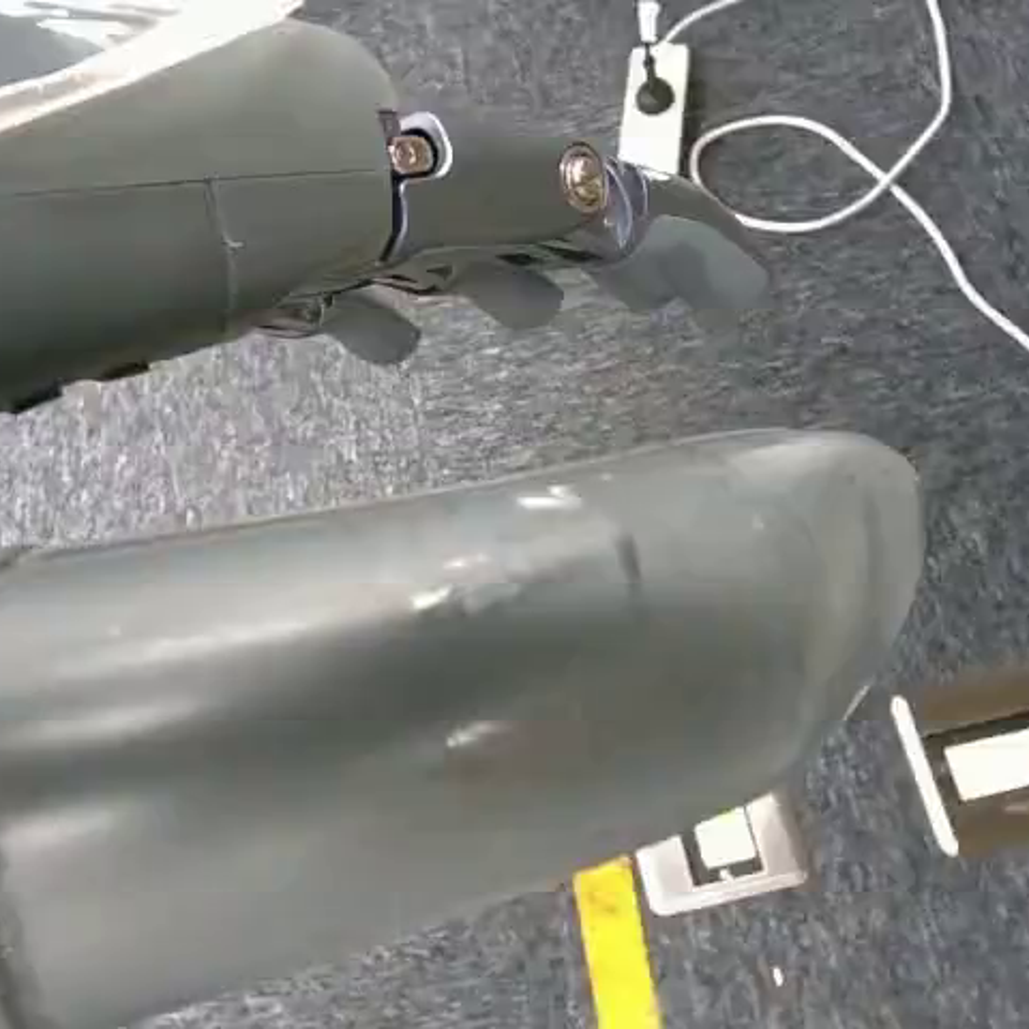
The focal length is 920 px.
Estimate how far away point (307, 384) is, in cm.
88.7
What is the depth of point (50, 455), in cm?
91.4
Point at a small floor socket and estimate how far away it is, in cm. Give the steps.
Pixel: (1008, 794)
Endpoints: (975, 673), (1027, 841)
Size in pixels = √((1027 - 975)² + (841 - 673)²) = 176 px
Actual size ≈ 12.1 cm
Depth = focal length × actual size / size in pixels = 920 × 12.1 / 176 = 63.2 cm
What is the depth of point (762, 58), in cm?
91.2
